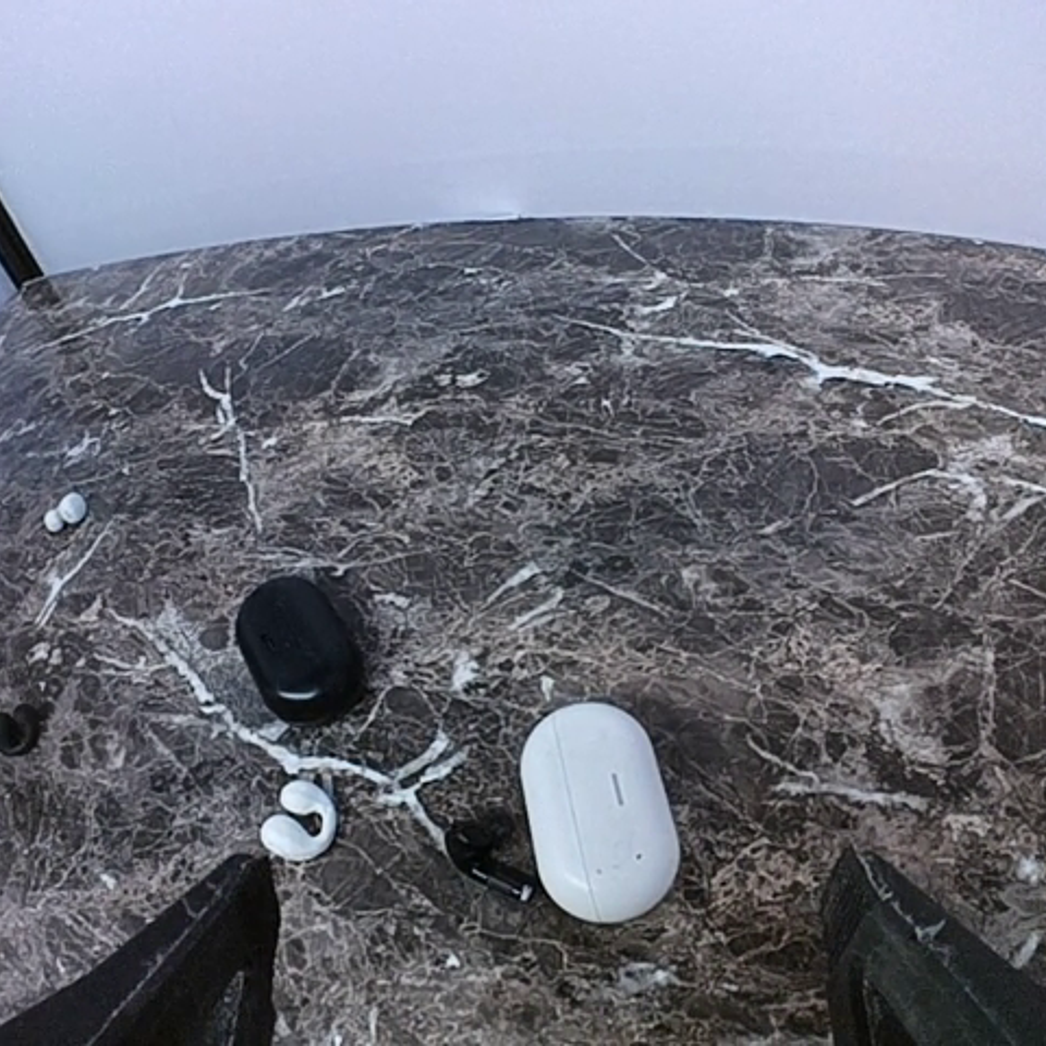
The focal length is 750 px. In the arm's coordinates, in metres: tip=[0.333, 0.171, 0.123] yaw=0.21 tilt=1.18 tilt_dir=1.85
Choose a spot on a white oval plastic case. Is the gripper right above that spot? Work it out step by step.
White oval plastic case: pixel (604, 840)
Going straight down, the gripper lands at: (623, 988)
Offset right in the picture ~ -0.001 m
Offset up in the picture ~ 0.038 m
Picture right, in the arm's axes = (cos(yaw), sin(yaw)) = (cos(0.21), sin(0.21)) = (0.978, 0.208)
Picture up, in the arm's axes = (-sin(yaw), cos(yaw)) = (-0.208, 0.978)
Move = offset right * picture right + offset up * picture up = -0.001 * (0.978, 0.208) + 0.038 * (-0.208, 0.978) = (-0.009, 0.037) m
Target = tip + move = (0.333, 0.171) + (-0.009, 0.037) = (0.324, 0.208) m
Distance to move = sqrt((-0.009)**2 + 0.037**2) = 0.038 m
Lined up (within 0.02 m)? 0.038 >= 0.02, so no
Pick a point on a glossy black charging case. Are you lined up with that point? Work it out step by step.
Glossy black charging case: pixel (295, 641)
Going straight down, the gripper lands at: (623, 988)
Offset right in the picture ~ -0.107 m
Offset up in the picture ~ 0.113 m
Picture right, in the arm's axes = (cos(yaw), sin(yaw)) = (cos(0.21), sin(0.21)) = (0.978, 0.208)
Picture up, in the arm's axes = (-sin(yaw), cos(yaw)) = (-0.208, 0.978)
Move = offset right * picture right + offset up * picture up = -0.107 * (0.978, 0.208) + 0.113 * (-0.208, 0.978) = (-0.128, 0.088) m
Target = tip + move = (0.333, 0.171) + (-0.128, 0.088) = (0.205, 0.259) m
Distance to move = sqrt((-0.128)**2 + 0.088**2) = 0.155 m
Lined up (within 0.02 m)? 0.155 >= 0.02, so no
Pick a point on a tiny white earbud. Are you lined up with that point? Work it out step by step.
Tiny white earbud: pixel (286, 837)
Going straight down, the gripper lands at: (623, 988)
Offset right in the picture ~ -0.103 m
Offset up in the picture ~ 0.044 m
Picture right, in the arm's axes = (cos(yaw), sin(yaw)) = (cos(0.21), sin(0.21)) = (0.978, 0.208)
Picture up, in the arm's axes = (-sin(yaw), cos(yaw)) = (-0.208, 0.978)
Move = offset right * picture right + offset up * picture up = -0.103 * (0.978, 0.208) + 0.044 * (-0.208, 0.978) = (-0.110, 0.022) m
Target = tip + move = (0.333, 0.171) + (-0.110, 0.022) = (0.223, 0.193) m
Distance to move = sqrt((-0.110)**2 + 0.022**2) = 0.112 m
Lined up (within 0.02 m)? 0.112 >= 0.02, so no
